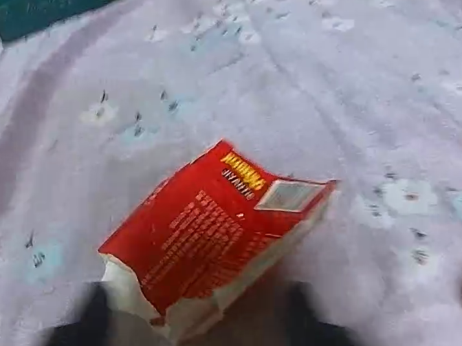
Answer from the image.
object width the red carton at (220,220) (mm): 56
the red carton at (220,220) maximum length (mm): 86
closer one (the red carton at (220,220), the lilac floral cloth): red carton
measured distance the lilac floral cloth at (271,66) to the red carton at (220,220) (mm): 126
